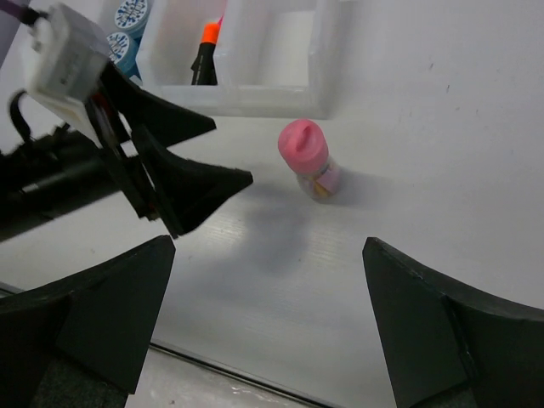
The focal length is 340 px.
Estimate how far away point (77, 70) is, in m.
0.184
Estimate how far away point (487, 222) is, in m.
0.341
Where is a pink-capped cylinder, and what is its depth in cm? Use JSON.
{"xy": [303, 146], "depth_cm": 28.4}
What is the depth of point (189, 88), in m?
0.446
